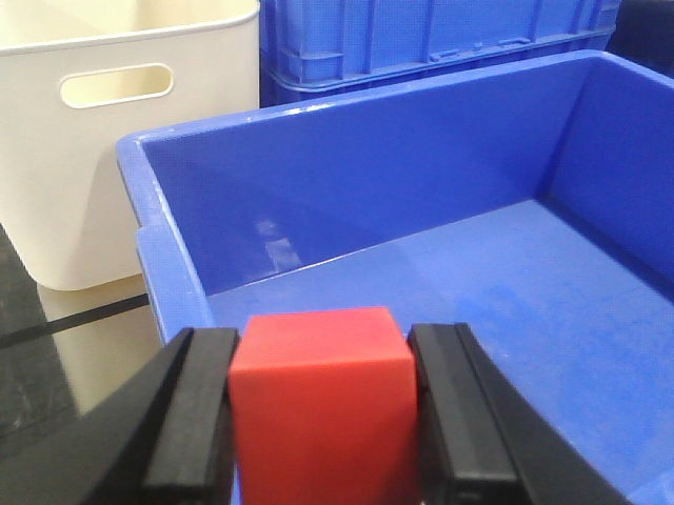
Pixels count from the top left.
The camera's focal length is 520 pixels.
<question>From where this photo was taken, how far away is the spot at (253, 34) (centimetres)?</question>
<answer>43.1cm</answer>
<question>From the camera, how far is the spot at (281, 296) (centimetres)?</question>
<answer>47.6cm</answer>
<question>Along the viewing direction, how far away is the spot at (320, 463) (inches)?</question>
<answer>3.8in</answer>
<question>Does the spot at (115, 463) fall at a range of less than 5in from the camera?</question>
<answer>Yes</answer>
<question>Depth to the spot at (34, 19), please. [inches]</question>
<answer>25.7in</answer>
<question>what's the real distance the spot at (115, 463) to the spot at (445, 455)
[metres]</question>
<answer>0.043m</answer>
